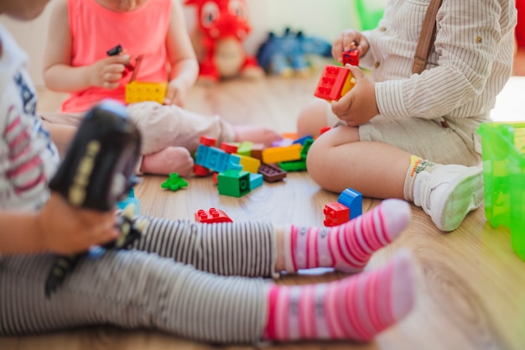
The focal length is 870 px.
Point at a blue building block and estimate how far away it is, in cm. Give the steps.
Pixel: (216, 159)
Opposite edges: (196, 154), (241, 165)
Apparent size = √((241 − 196)² + (165 − 154)²) = 46 px
True size ≈ 7.6 cm
Distance from the camera = focal length × true size ÷ apparent size = 870 × 7.6 ÷ 46 = 143.7 cm
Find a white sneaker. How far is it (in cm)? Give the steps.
Pixel: (449, 194)
Opposite edges: (418, 206), (482, 180)
Apparent size = √((482 − 418)² + (206 − 180)²) = 69 px
True size ≈ 9.5 cm
Distance from the camera = focal length × true size ÷ apparent size = 870 × 9.5 ÷ 69 = 119.8 cm
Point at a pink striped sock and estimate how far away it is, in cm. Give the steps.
Pixel: (342, 305)
Opposite edges: (267, 322), (413, 289)
Apparent size = √((413 − 267)² + (322 − 289)²) = 150 px
True size ≈ 16.4 cm
Distance from the camera = focal length × true size ÷ apparent size = 870 × 16.4 ÷ 150 = 95.1 cm
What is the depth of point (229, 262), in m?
1.053
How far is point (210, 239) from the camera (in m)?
1.051
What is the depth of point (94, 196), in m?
0.902
